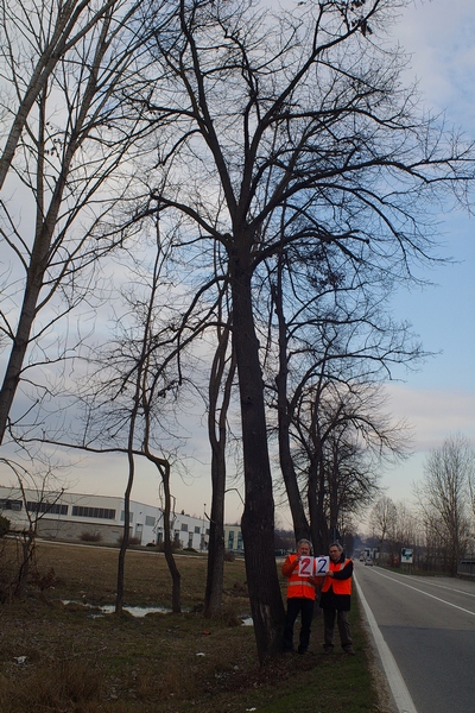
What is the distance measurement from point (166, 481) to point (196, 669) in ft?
28.8

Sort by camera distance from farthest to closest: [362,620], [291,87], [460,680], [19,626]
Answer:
[362,620], [19,626], [291,87], [460,680]

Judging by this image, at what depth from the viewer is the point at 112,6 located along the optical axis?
639 centimetres

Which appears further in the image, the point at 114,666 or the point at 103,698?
the point at 114,666

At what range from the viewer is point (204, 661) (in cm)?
945

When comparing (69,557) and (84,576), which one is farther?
(69,557)

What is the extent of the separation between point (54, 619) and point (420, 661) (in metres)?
8.19

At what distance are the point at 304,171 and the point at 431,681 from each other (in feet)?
22.7

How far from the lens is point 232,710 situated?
6.66 meters

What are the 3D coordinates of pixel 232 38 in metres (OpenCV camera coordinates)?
(-0.08, -4.52, 9.39)

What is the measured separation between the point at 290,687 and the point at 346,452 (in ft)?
63.5

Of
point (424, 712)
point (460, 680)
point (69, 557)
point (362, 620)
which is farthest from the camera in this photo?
point (69, 557)

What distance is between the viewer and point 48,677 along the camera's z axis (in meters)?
6.53

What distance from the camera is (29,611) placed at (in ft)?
48.7

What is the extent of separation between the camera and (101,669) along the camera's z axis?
772cm

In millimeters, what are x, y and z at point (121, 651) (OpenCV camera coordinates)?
(-1809, 4612, 10305)

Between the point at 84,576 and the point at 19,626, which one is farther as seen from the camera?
the point at 84,576

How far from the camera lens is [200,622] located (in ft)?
54.0

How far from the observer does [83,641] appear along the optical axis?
11.1 metres

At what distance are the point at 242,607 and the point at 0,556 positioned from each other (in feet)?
29.1

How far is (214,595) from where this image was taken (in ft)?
58.3

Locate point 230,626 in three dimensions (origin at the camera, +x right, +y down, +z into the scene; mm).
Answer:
(-161, 6665, 16266)

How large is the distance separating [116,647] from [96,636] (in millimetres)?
1497
